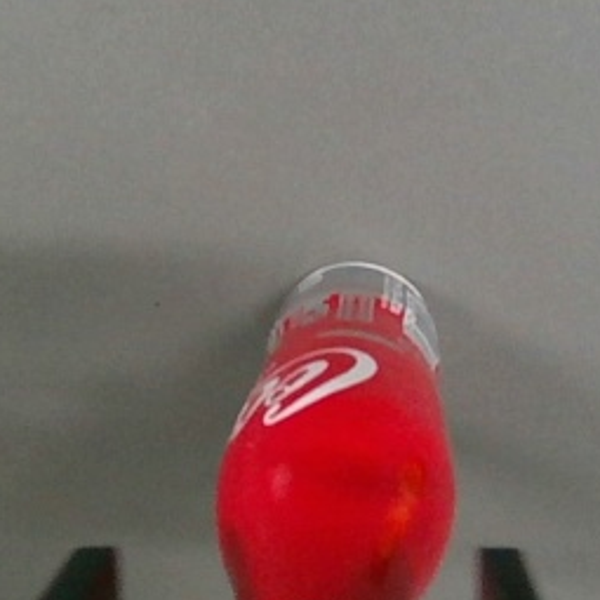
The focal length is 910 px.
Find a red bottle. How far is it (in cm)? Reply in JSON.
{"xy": [335, 492], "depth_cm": 16.8}
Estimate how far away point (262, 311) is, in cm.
29.6
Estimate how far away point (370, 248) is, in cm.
28.9
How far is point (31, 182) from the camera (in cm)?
28.8
